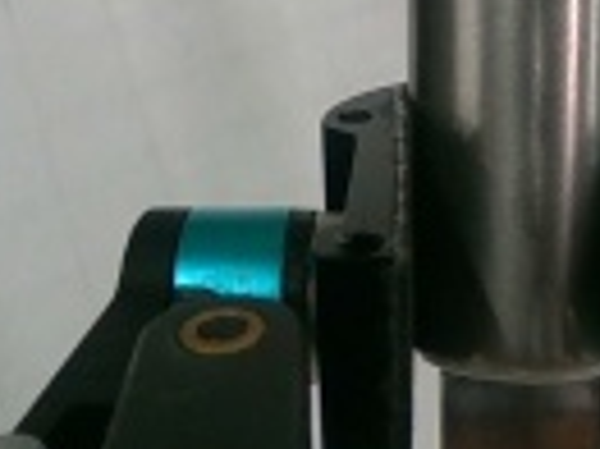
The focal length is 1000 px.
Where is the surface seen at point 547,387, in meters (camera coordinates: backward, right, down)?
(-0.096, 0.024, 0.016)

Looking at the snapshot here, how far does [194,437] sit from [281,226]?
28mm

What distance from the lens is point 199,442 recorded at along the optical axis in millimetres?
59

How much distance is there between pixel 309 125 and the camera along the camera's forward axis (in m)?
0.238

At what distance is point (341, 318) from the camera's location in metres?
0.076

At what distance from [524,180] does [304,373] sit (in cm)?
3.5

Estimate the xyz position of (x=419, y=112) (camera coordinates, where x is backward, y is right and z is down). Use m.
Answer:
(-0.096, 0.012, -0.011)

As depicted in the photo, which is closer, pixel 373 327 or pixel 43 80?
pixel 373 327

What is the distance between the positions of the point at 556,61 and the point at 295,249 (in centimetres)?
2.9

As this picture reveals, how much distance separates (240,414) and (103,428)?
0.054ft

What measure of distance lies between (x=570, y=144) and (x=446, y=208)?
13 millimetres

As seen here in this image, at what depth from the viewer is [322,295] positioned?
76 millimetres

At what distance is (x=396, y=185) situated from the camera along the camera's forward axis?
8.6 centimetres

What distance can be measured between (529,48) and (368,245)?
0.083ft

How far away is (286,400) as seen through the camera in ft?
0.205

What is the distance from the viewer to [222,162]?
0.781 feet

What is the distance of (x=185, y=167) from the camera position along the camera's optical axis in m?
0.239

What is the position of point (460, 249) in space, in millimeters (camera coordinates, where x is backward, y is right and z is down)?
(-95, 16, 2)

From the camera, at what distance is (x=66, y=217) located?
23.8 cm

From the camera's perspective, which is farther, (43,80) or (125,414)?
(43,80)
